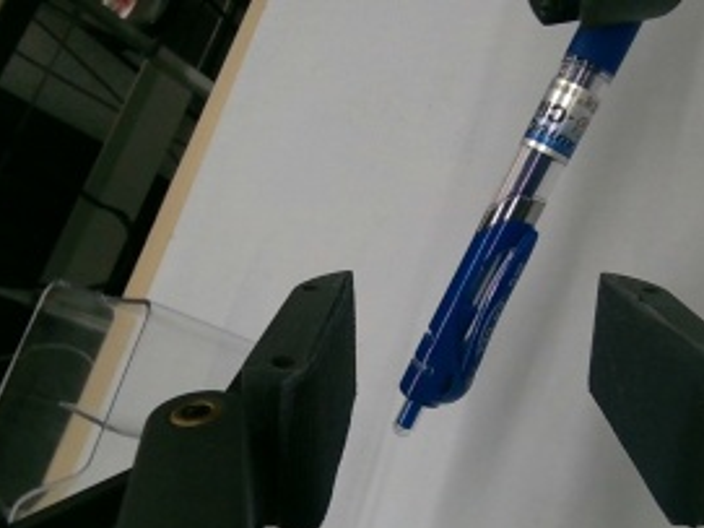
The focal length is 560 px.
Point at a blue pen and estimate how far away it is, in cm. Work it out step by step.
Location: (437, 381)
Edge pixels: (487, 213), (536, 238)
Size in pixels = sqrt((536 - 487)^2 + (238 - 213)^2) = 55 px
Actual size ≈ 1.2 cm
Distance from the camera = focal length * actual size / size in pixels = 560 * 1.2 / 55 = 12.2 cm
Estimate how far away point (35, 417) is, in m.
0.208
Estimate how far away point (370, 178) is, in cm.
28.1
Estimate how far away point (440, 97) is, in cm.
27.1
